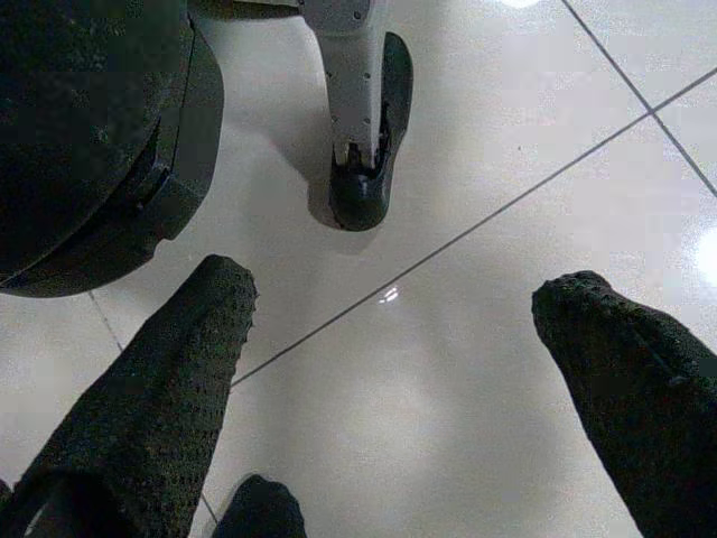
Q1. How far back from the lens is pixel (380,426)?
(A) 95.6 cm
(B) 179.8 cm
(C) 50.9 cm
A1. (C) 50.9 cm

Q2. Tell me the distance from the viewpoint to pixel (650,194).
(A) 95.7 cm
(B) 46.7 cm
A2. (B) 46.7 cm

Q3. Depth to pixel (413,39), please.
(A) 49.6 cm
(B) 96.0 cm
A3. (A) 49.6 cm

